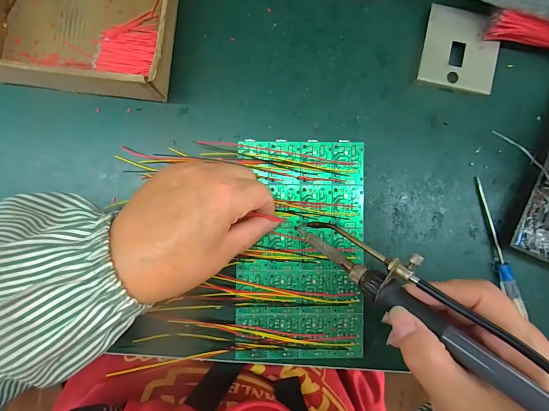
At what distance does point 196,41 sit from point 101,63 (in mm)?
77

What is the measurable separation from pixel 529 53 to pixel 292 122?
0.707 ft

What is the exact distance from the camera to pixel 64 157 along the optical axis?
0.923 feet

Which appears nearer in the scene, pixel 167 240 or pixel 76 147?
pixel 167 240

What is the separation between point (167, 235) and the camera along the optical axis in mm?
175

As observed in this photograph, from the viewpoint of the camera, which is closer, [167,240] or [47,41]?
[167,240]

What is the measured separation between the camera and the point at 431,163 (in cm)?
27.4

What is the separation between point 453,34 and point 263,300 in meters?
0.269

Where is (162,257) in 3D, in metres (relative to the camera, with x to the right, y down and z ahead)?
(-0.059, 0.028, 0.174)

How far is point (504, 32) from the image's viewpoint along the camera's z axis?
249 mm

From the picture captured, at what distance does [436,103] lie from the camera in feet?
0.902

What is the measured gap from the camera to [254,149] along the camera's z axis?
26.1 centimetres

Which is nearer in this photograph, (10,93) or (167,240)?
(167,240)

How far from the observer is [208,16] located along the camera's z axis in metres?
0.277

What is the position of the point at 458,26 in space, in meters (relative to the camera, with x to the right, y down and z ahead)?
(0.153, -0.149, 0.263)

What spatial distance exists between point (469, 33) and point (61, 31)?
34.0 centimetres

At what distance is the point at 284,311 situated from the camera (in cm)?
25.9

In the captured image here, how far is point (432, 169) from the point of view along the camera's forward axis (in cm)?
27.4

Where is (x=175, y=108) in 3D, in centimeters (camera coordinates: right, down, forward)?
(-8.4, -8.2, 27.7)

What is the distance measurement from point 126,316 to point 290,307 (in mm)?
125

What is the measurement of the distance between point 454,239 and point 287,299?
15.3cm
